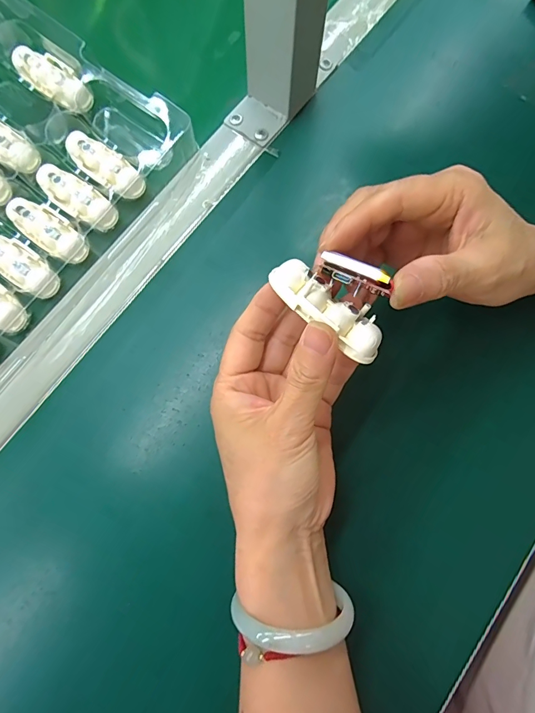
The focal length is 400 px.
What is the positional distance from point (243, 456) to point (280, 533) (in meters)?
0.040

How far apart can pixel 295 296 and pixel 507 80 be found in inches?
11.51

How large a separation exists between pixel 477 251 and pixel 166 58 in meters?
0.396

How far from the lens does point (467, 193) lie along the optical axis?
193mm

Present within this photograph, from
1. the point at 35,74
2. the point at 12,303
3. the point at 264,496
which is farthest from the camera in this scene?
the point at 35,74

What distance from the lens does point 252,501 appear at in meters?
0.190

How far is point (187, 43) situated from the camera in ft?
1.312

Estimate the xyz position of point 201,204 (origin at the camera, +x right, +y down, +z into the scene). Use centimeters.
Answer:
(-4.9, -11.2, 29.6)

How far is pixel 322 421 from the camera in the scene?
0.227m

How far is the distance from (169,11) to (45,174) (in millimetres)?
236

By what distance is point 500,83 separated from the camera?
1.046 ft

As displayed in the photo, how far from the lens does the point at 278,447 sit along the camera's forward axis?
0.188 meters

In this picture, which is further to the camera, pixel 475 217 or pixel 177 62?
pixel 177 62

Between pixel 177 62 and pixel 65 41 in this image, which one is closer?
pixel 65 41

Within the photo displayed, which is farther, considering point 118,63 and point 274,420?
point 118,63

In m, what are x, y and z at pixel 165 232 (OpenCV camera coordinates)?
(-0.074, -0.090, 0.291)

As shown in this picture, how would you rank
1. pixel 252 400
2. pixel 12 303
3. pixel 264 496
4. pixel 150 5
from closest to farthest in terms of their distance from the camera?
pixel 264 496
pixel 252 400
pixel 12 303
pixel 150 5

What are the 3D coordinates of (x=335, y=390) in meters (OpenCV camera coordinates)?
(0.039, 0.020, 0.232)

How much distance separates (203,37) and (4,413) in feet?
1.282

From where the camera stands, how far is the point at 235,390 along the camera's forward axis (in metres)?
0.211

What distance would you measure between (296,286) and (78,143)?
20.8 cm

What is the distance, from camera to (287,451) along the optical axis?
0.616 feet

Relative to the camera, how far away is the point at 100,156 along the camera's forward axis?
0.937 feet
